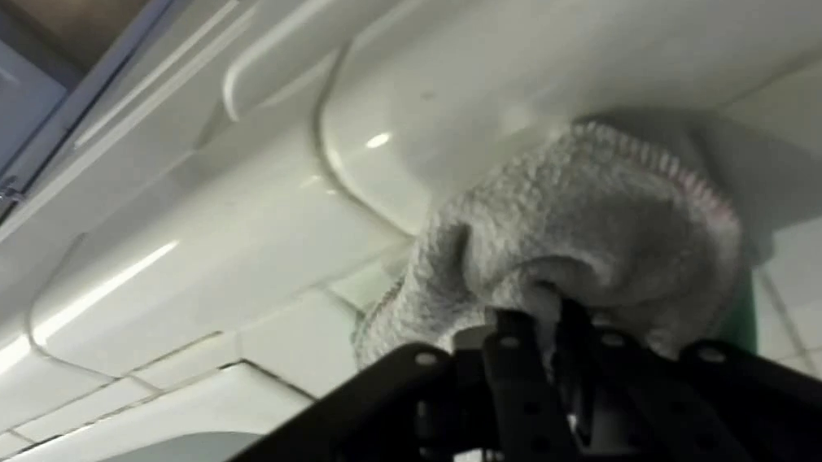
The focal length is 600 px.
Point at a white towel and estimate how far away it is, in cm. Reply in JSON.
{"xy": [599, 223], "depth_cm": 14.1}
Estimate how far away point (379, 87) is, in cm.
13.9
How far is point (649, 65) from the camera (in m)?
0.12
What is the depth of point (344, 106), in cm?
14.5
